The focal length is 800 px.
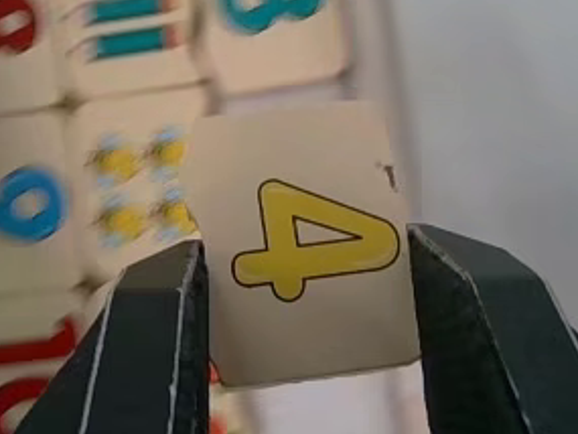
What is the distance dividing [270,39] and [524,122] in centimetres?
5.4

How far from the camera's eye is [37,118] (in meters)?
0.157

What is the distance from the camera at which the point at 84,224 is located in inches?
6.17

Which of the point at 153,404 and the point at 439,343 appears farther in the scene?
the point at 439,343

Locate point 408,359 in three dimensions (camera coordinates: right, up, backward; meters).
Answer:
(0.014, -0.017, -0.099)

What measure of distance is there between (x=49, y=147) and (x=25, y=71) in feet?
0.053

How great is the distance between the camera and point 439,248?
9.3cm

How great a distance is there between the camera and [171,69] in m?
0.159

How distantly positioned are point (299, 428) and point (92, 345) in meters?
0.094

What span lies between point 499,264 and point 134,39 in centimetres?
9.9

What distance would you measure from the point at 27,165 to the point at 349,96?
66 mm

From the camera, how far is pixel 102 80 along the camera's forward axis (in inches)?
6.22

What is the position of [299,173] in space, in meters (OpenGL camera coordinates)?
(0.001, 0.006, -0.102)

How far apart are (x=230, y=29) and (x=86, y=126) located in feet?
0.115

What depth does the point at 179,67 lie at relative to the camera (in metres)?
0.159

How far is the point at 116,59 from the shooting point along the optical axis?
0.158m

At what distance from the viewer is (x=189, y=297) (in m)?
0.083

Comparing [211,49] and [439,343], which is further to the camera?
[211,49]

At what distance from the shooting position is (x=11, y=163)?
0.157 meters

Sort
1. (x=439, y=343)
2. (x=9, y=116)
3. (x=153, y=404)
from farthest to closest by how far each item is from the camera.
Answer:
(x=9, y=116), (x=439, y=343), (x=153, y=404)

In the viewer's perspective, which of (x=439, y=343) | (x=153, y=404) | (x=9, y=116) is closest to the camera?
(x=153, y=404)

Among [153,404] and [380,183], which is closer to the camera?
[153,404]

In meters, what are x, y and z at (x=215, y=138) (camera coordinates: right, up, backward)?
(-0.010, 0.010, -0.103)
